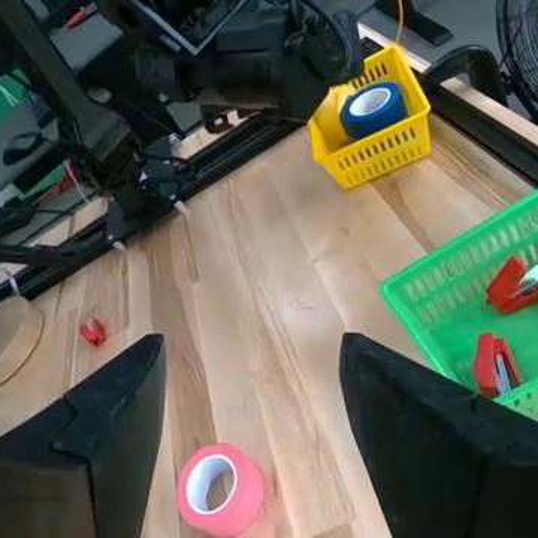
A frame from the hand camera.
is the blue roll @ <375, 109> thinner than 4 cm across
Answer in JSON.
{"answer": false}
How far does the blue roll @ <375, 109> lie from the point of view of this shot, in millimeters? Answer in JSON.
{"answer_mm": 473}
